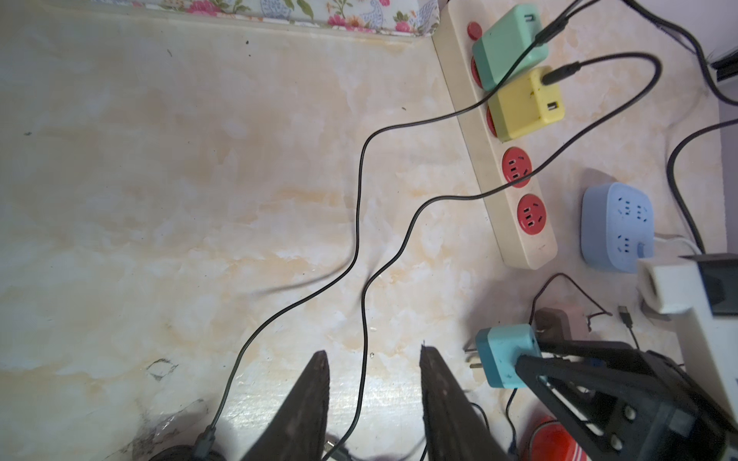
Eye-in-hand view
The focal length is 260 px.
For the arm to point straight at the yellow plug located at (526, 106), its up/down shift in the gripper's own frame is 2.9 in up.
With the gripper as reference, the yellow plug located at (526, 106) sits to the right.
Along the tool axis, the yellow plug located at (526, 106) sits beyond the tool tip by 6.1 in.
